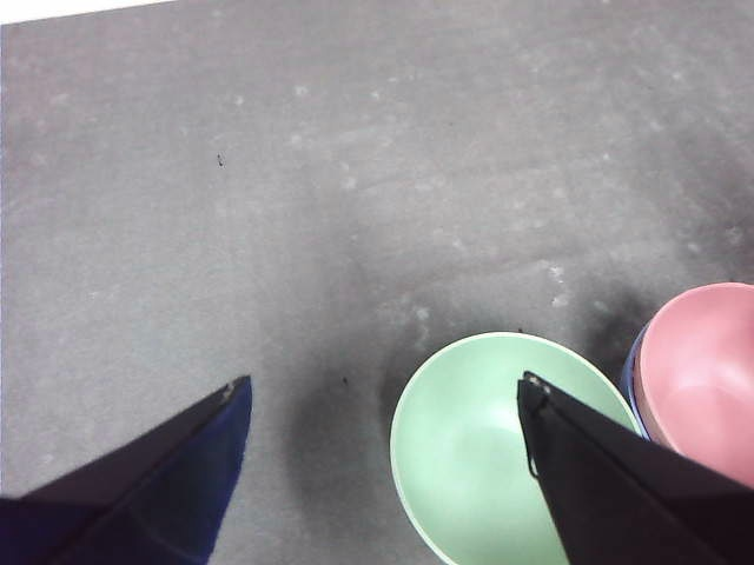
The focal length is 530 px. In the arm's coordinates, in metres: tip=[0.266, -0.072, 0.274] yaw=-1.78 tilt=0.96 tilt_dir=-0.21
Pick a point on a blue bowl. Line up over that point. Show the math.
Blue bowl: pixel (627, 376)
Spot straight below the gripper: (388, 556)
Gap right in the picture ~ 0.158 m
Gap up in the picture ~ 0.099 m
Picture right, in the arm's axes = (cos(yaw), sin(yaw)) = (cos(-1.78), sin(-1.78)) = (-0.208, -0.978)
Picture up, in the arm's axes = (-sin(yaw), cos(yaw)) = (0.978, -0.208)
Move = gap right * picture right + gap up * picture up = 0.158 * (-0.208, -0.978) + 0.099 * (0.978, -0.208) = (0.064, -0.175) m
Goal = tip + move = (0.266, -0.072) + (0.064, -0.175) = (0.330, -0.247) m
Length of the move = sqrt(0.064**2 + (-0.175)**2) = 0.186 m
Lined up before moving (within 0.02 m)? 0.186 >= 0.02, so no
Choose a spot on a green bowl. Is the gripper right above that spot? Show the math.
Green bowl: pixel (469, 494)
Spot straight below the gripper: (388, 556)
Gap right in the picture ~ 0.055 m
Gap up in the picture ~ 0.036 m
Picture right, in the arm's axes = (cos(yaw), sin(yaw)) = (cos(-1.78), sin(-1.78)) = (-0.208, -0.978)
Picture up, in the arm's axes = (-sin(yaw), cos(yaw)) = (0.978, -0.208)
Move = gap right * picture right + gap up * picture up = 0.055 * (-0.208, -0.978) + 0.036 * (0.978, -0.208) = (0.024, -0.061) m
Goal = tip + move = (0.266, -0.072) + (0.024, -0.061) = (0.290, -0.133) m
Length of the move = sqrt(0.024**2 + (-0.061)**2) = 0.066 m
Lined up (within 0.02 m)? 0.066 >= 0.02, so no
